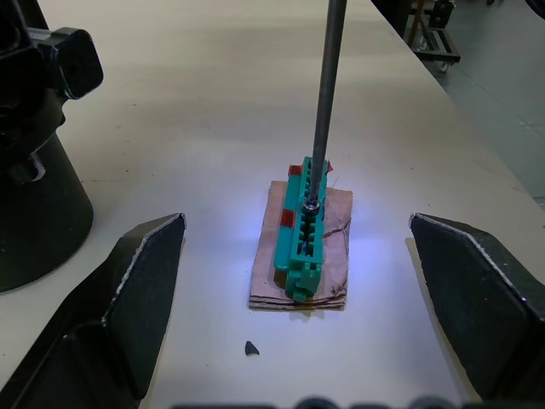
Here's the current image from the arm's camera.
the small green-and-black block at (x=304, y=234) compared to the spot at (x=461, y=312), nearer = The spot at (x=461, y=312).
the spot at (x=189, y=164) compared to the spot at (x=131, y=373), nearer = The spot at (x=131, y=373).
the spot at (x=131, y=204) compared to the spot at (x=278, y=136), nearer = The spot at (x=131, y=204).
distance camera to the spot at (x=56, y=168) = 9 cm.
